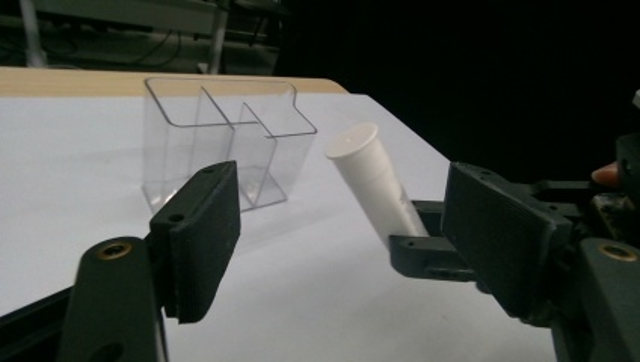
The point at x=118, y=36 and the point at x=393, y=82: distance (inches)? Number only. 59.1
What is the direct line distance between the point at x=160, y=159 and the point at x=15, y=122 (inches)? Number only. 6.9
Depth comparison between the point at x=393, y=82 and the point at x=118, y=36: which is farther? point at x=118, y=36
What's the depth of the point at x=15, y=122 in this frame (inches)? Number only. 11.4
